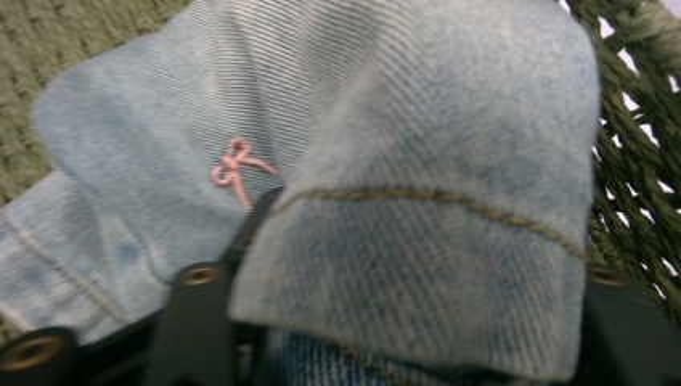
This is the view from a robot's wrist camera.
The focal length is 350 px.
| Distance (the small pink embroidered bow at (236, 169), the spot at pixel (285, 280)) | 0.057 m. |
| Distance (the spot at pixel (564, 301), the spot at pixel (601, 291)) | 0.017 m. |
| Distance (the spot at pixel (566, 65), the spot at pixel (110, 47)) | 0.181 m. |
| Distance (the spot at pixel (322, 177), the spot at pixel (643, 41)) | 0.083 m. |
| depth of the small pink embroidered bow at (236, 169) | 0.112 m. |
